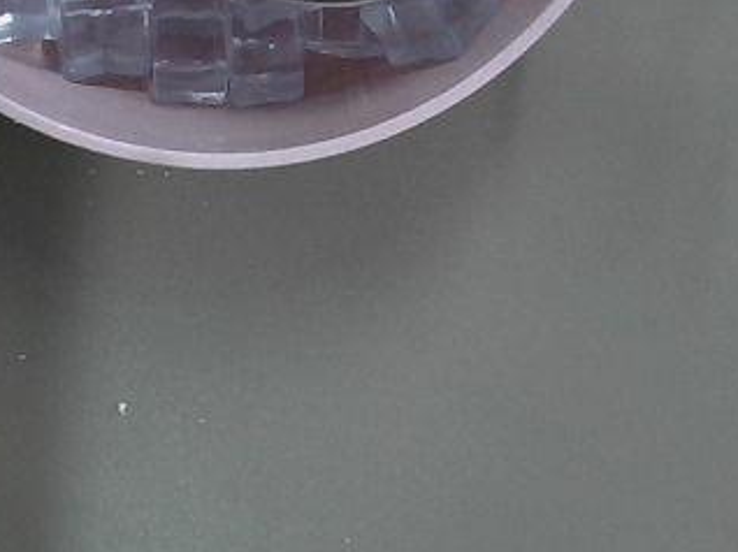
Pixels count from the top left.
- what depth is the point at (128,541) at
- 33.8 cm
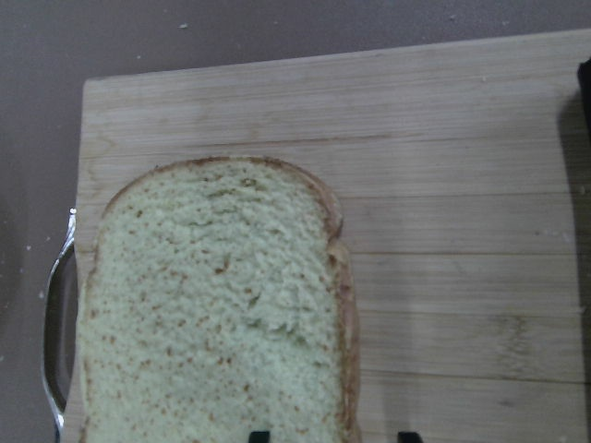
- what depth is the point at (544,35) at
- 17.1 cm
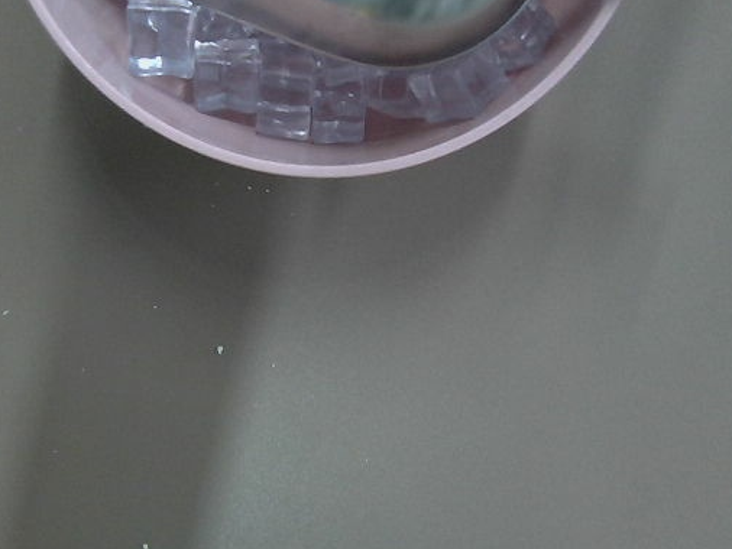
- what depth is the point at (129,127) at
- 29.1 cm
